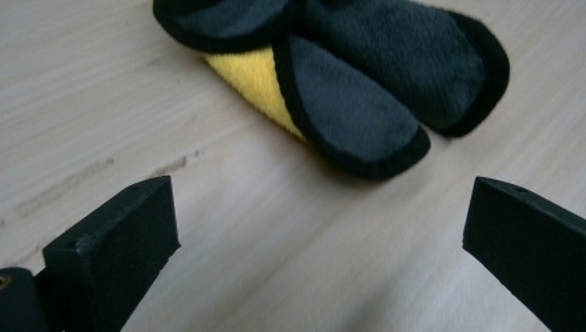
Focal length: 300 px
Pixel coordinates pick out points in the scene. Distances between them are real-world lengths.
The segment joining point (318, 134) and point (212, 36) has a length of 8.6cm.
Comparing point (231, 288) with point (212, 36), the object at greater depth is point (212, 36).
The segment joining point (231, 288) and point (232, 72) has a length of 11.6cm.
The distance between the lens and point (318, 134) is 14.4cm.
